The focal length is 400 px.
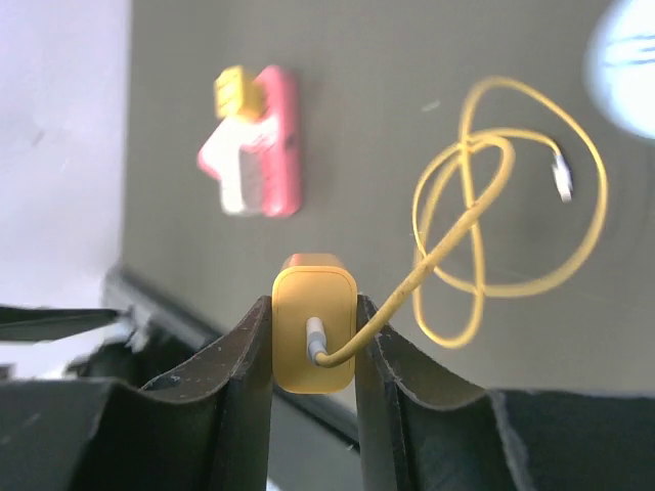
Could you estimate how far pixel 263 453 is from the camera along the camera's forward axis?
0.098 m

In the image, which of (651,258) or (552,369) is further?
(552,369)

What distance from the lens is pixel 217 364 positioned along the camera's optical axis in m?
0.084

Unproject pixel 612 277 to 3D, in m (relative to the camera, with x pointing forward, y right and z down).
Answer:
(0.261, 0.188, 0.019)

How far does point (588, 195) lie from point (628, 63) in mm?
81

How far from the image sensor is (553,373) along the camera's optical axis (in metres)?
0.288

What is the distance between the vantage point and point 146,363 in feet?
1.863

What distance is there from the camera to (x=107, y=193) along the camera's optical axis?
2.579ft

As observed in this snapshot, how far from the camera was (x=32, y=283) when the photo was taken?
73.0cm

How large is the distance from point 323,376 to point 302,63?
0.380m

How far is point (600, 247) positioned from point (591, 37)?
0.138 metres

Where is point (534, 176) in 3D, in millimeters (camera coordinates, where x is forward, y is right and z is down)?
(287, 150, -52)

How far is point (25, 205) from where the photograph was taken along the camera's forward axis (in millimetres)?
692

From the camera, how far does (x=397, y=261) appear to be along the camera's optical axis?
0.366 m

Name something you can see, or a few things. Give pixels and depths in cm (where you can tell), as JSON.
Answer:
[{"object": "pink block", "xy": [268, 143], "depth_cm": 42.1}, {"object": "plug", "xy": [313, 338], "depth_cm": 12.0}, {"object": "thin yellow wire", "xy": [420, 278]}, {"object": "small yellow block", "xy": [233, 92], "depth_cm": 38.1}]

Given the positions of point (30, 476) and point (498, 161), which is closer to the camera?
point (30, 476)

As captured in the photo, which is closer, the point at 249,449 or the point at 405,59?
the point at 249,449

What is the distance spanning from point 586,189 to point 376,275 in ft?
0.604
